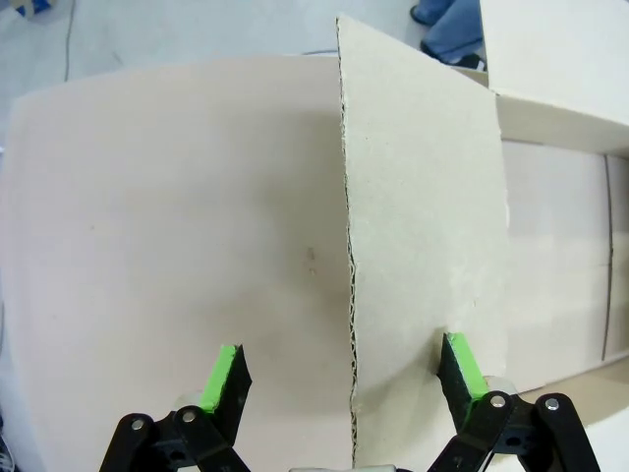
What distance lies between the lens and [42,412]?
0.266m

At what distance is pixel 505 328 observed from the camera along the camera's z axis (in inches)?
7.16

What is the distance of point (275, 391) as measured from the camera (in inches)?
11.09

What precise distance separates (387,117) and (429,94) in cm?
3.3

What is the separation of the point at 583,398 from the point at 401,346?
0.271 metres

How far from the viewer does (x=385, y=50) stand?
135mm

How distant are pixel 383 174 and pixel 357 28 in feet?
0.208

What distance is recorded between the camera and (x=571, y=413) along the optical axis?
0.082 m

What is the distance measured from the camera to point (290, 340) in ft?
0.924

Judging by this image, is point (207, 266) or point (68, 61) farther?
point (68, 61)

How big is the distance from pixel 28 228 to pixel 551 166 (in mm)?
515

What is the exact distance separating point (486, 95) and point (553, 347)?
0.884 ft

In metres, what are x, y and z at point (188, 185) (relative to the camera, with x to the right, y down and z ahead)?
(-0.103, -0.045, 0.275)

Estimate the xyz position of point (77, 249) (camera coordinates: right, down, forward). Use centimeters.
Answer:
(-21.1, 0.7, 26.8)

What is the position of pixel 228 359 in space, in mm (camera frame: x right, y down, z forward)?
(-33, 46, 131)

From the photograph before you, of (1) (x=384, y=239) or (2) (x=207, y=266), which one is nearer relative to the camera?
(1) (x=384, y=239)

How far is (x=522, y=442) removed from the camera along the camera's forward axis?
0.087 m

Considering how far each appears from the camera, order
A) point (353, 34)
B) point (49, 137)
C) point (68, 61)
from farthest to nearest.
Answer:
point (68, 61) > point (49, 137) > point (353, 34)

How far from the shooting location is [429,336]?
14.3 cm

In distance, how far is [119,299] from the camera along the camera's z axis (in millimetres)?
272

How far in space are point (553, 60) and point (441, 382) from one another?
22.7 centimetres

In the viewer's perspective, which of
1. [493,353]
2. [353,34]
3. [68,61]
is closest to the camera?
[353,34]

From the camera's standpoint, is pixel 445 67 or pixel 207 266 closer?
pixel 445 67
